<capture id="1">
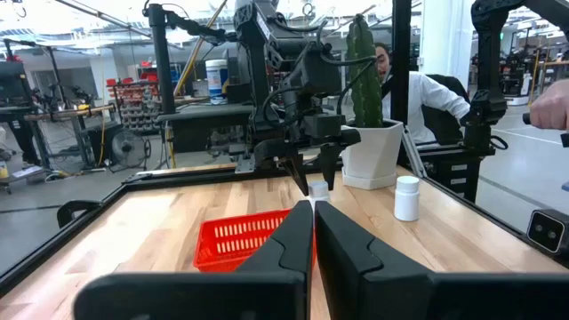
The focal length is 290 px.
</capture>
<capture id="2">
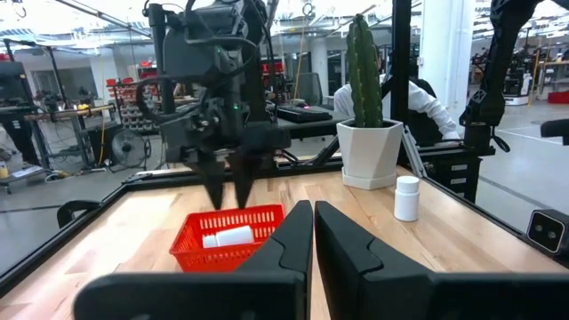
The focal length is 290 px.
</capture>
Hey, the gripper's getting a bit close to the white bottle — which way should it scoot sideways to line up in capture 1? Right.
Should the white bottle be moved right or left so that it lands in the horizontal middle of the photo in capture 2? Left.
